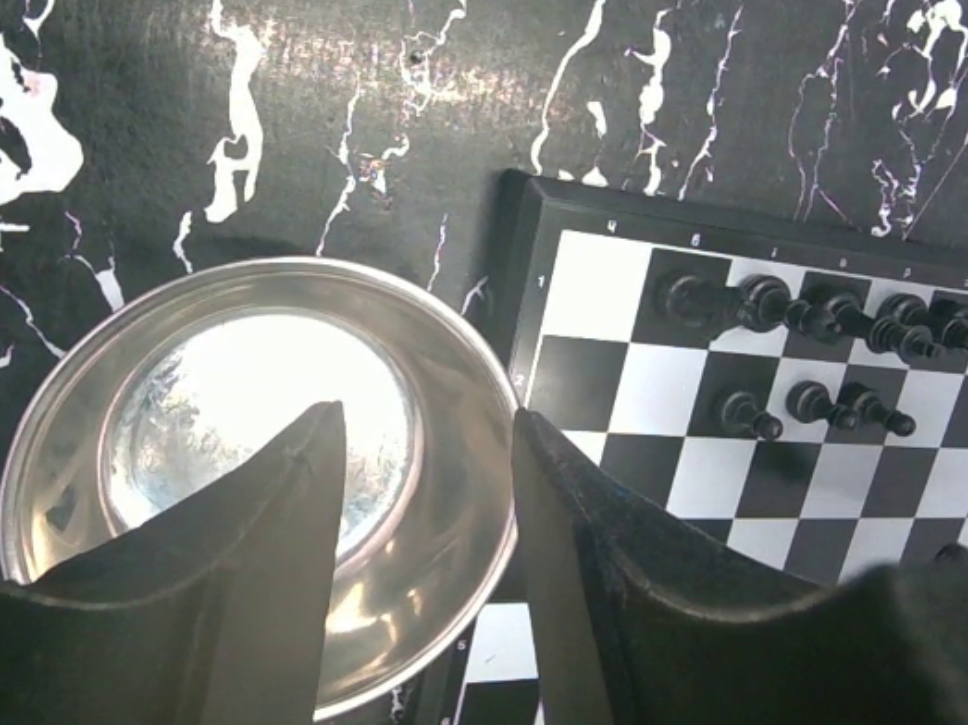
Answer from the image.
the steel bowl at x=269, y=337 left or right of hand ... left
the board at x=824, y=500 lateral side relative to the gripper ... right
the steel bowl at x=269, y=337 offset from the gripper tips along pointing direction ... 6.5 centimetres
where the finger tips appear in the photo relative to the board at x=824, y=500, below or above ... above
